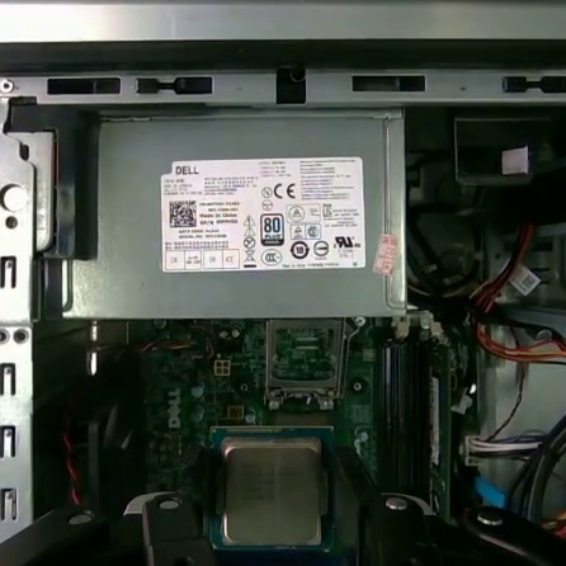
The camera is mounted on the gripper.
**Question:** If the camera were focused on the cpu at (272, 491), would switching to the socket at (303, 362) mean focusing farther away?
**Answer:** Yes.

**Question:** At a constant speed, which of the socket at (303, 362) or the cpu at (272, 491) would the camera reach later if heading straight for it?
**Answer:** The socket.

